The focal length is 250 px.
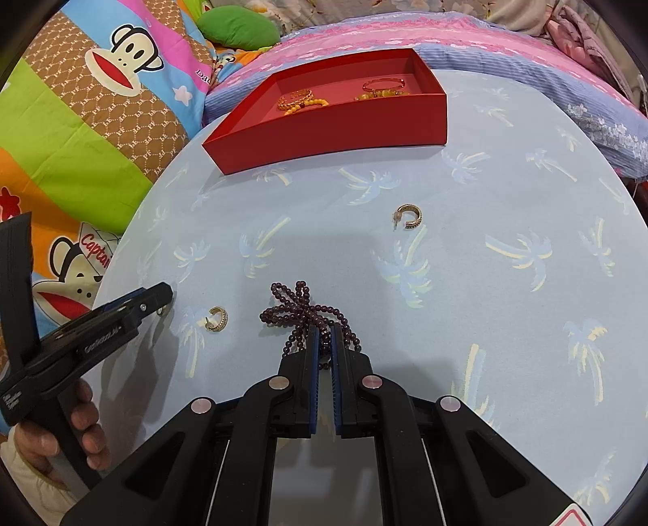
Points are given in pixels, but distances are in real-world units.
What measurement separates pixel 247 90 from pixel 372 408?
58.1 centimetres

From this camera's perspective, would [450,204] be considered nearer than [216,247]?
Yes

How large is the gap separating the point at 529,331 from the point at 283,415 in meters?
0.127

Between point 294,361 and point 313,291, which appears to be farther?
point 313,291

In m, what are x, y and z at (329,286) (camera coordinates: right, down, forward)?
(0.002, 0.009, 0.150)

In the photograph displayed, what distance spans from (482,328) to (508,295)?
2.6cm

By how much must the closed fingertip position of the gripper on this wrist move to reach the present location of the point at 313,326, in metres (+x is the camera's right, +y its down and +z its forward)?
(-0.007, -0.011, -0.012)

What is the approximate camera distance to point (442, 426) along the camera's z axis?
5.8 cm

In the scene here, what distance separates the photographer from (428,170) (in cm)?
17.2

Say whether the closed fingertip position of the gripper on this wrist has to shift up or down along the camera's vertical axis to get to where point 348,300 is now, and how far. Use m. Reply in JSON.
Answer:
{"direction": "up", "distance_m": 0.021}

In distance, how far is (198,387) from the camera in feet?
0.460

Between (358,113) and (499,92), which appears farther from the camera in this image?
(499,92)

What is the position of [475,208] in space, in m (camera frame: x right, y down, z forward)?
(0.101, -0.043, 0.144)

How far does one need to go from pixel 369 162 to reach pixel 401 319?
5.29 inches

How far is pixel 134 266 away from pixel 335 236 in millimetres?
246

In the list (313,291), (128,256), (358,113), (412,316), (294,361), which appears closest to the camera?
(294,361)

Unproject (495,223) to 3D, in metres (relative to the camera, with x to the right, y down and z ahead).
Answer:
(0.111, -0.032, 0.135)

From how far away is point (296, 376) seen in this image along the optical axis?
0.274 feet

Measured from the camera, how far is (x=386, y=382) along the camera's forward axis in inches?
3.08

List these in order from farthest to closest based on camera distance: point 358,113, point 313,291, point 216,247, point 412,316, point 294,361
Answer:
point 216,247, point 358,113, point 313,291, point 412,316, point 294,361

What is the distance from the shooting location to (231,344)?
0.150 m

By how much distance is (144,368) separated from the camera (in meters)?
0.161

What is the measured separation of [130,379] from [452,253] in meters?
0.275

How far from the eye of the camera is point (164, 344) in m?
0.167

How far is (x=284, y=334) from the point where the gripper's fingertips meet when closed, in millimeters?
28

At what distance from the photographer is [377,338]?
126 millimetres

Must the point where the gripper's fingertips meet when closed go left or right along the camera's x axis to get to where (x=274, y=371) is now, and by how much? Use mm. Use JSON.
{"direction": "left", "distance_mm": 30}
